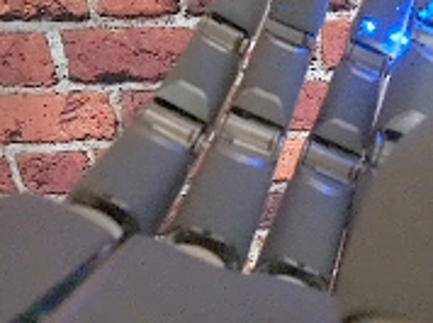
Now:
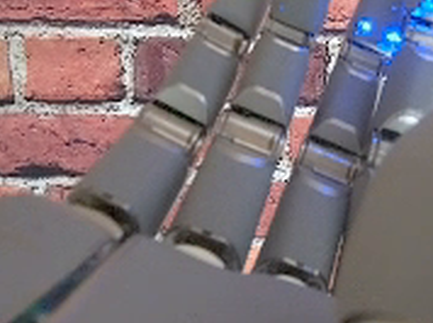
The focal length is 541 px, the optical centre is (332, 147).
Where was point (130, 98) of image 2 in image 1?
[183, 11]
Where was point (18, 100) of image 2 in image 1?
[93, 16]
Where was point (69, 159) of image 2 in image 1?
[137, 66]
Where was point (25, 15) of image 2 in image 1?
out of view
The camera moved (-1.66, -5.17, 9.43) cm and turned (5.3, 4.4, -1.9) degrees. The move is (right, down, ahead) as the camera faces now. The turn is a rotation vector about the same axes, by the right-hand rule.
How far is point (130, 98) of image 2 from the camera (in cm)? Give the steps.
Same point in image 1: (183, 11)
Lens distortion: small, but non-square pixels can throw off triangulation
Depth ≈ 51.9 cm
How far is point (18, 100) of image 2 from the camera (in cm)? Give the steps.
Same point in image 1: (93, 16)
Lens distortion: small, but non-square pixels can throw off triangulation
Depth ≈ 51.0 cm
